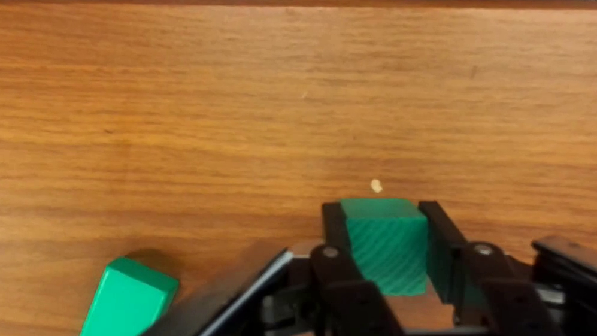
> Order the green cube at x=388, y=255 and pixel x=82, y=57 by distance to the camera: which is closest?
The green cube at x=388, y=255.
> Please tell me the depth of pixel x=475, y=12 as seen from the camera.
0.176 metres.
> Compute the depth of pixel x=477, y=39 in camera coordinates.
0.177 metres.
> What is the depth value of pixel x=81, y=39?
0.196 metres.
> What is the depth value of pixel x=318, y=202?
0.191 metres.
